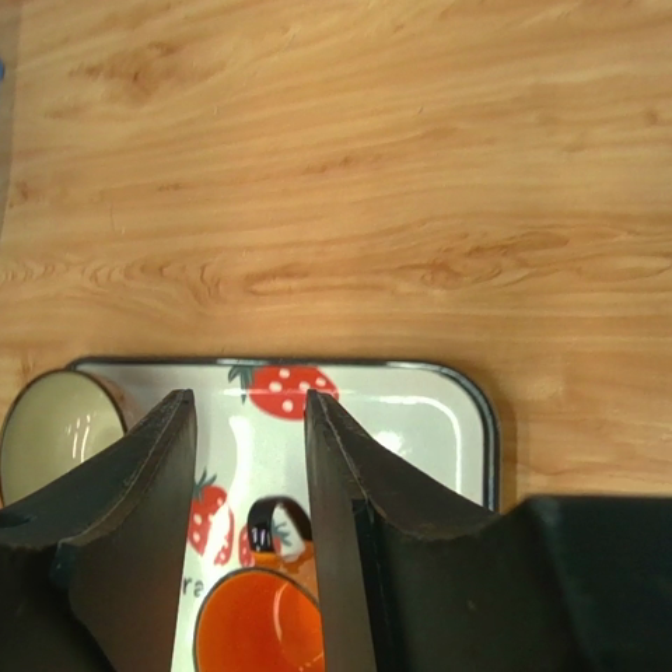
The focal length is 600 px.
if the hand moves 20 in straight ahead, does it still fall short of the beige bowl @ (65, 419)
No
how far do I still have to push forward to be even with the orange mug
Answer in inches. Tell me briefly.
Around 0.5 in to go.
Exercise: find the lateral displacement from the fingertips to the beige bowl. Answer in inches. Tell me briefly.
It's 5.6 in left.
